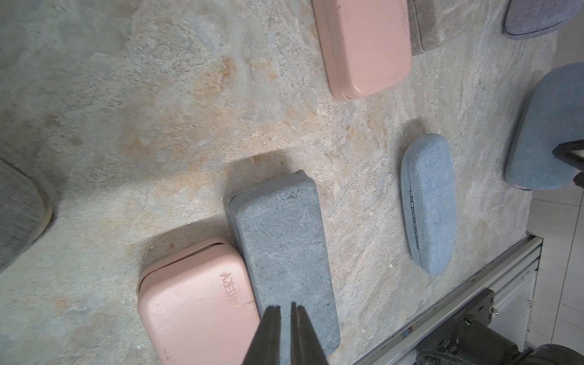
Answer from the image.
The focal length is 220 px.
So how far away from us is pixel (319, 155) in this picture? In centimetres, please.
Roughly 20.0 cm.
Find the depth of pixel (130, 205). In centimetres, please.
Depth: 14.1 cm.
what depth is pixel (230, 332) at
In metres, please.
Maybe 0.157 m.
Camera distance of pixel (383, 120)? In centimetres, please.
Approximately 22.8 cm.
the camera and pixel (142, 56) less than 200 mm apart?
yes
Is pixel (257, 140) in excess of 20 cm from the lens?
no
